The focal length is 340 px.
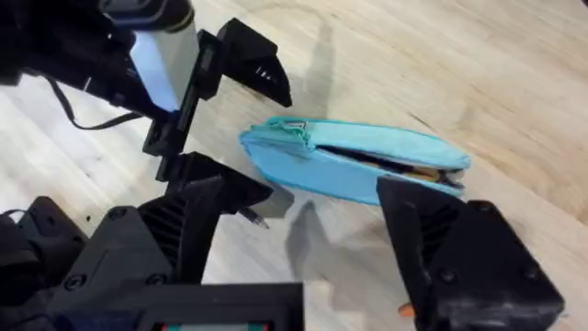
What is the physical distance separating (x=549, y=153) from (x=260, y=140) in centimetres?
30.6

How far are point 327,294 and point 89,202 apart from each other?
13.65 inches

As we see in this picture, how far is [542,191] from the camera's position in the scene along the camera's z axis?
35.1 centimetres

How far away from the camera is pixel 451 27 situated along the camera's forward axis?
1.311ft

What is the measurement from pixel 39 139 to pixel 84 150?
83 mm

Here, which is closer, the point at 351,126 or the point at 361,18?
the point at 351,126

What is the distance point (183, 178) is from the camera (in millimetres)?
285

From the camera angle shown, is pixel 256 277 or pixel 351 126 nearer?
pixel 351 126

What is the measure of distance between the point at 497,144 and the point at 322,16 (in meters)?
0.262

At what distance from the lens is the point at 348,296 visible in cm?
37.5

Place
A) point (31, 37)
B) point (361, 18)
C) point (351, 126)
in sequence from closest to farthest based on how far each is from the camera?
point (31, 37) → point (351, 126) → point (361, 18)

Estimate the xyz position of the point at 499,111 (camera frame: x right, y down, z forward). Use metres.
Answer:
(0.223, -0.055, 0.373)

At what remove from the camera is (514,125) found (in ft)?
1.205

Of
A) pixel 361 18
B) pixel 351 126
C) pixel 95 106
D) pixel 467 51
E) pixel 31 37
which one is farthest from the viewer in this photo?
pixel 95 106

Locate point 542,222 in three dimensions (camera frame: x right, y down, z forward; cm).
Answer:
(25.3, 6.3, 34.7)

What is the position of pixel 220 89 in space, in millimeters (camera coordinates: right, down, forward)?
(-105, -96, 451)

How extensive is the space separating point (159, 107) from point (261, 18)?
261 mm

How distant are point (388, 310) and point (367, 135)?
7.52 inches

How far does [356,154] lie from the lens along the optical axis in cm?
33.6

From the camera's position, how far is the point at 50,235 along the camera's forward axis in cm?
45.3

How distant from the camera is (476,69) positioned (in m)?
0.386

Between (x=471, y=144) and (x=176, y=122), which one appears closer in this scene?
(x=176, y=122)

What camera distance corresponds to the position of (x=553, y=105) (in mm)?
362
